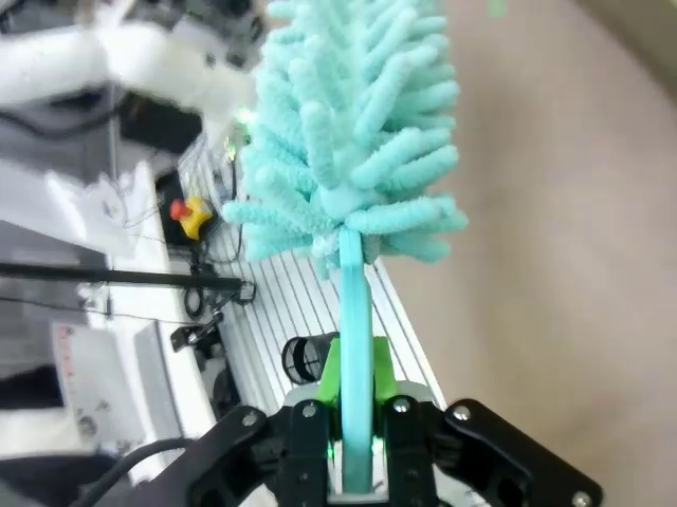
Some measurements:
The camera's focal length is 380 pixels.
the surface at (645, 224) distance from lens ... 29.3 centimetres
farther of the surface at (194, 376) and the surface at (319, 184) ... the surface at (194, 376)
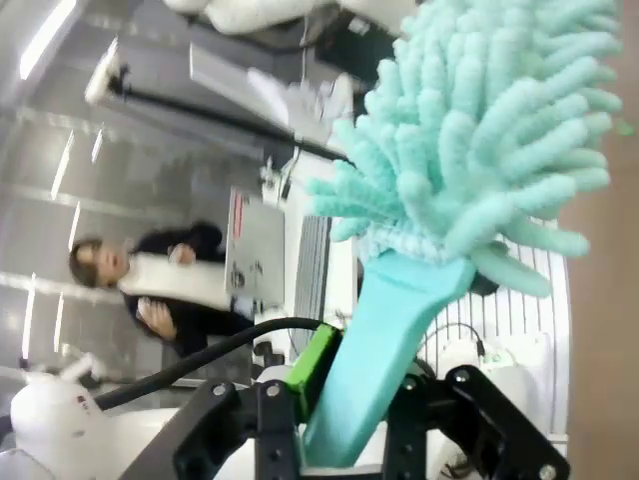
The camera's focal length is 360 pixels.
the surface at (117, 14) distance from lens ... 246.8 centimetres
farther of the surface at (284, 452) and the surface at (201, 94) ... the surface at (201, 94)
